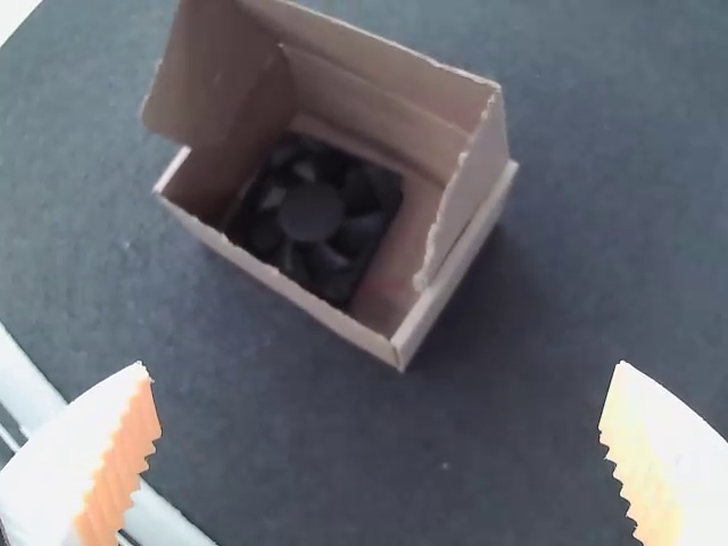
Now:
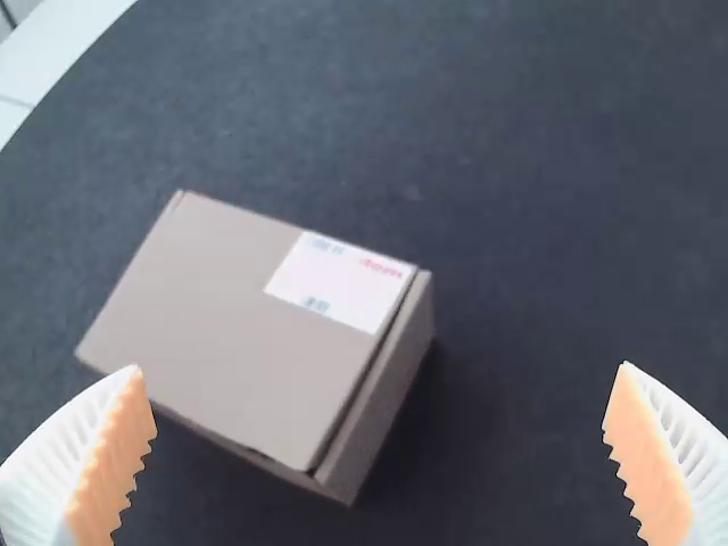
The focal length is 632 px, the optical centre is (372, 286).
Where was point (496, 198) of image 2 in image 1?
[573, 103]
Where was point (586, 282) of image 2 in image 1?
[643, 201]
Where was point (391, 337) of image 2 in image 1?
[480, 218]
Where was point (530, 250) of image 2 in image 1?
[598, 159]
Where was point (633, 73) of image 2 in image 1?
[709, 22]
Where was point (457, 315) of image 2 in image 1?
[524, 204]
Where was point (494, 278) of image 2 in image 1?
[562, 176]
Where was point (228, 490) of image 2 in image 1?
[279, 339]
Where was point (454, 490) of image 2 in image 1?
[498, 370]
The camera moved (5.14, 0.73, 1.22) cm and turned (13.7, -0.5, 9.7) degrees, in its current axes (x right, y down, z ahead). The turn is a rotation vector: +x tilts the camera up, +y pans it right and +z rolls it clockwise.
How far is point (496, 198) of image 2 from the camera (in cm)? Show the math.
In image 1: (573, 103)
Lens distortion: too large to triangulate
Depth ≈ 46.3 cm
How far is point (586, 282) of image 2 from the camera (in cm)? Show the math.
In image 1: (643, 201)
Lens distortion: too large to triangulate
Depth ≈ 42.1 cm
